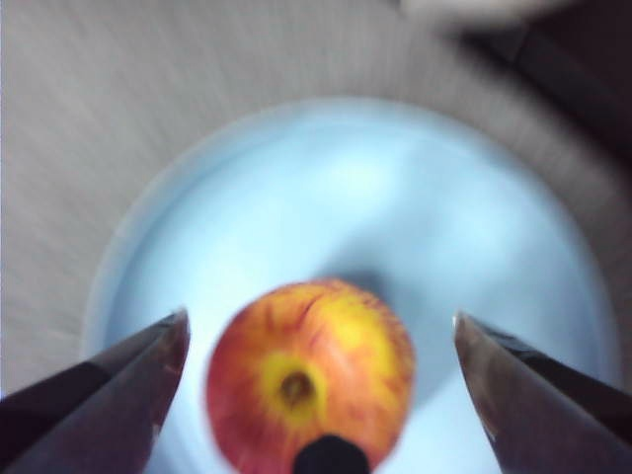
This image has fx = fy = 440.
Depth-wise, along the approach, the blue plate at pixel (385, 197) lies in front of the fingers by 7.0 cm.
